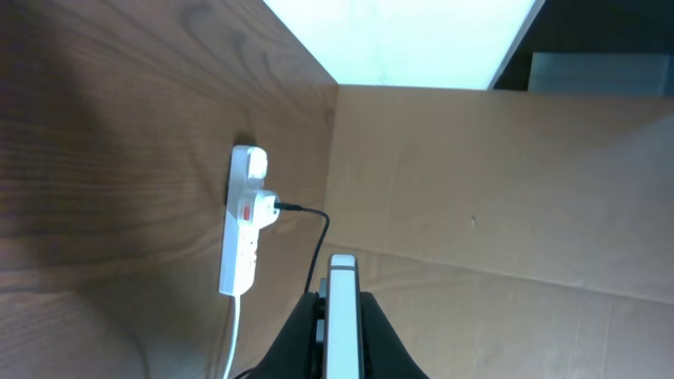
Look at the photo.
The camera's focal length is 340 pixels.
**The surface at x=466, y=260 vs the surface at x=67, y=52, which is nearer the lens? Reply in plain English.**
The nearer to the camera, of the surface at x=466, y=260 and the surface at x=67, y=52, is the surface at x=67, y=52.

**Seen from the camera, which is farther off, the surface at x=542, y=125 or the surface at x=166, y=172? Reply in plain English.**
Out of the surface at x=542, y=125 and the surface at x=166, y=172, the one further from the camera is the surface at x=542, y=125.

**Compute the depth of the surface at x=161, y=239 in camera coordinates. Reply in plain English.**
In this image, the depth of the surface at x=161, y=239 is roughly 36 centimeters.

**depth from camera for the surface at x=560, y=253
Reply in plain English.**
The camera sees the surface at x=560, y=253 at a depth of 72 centimeters.

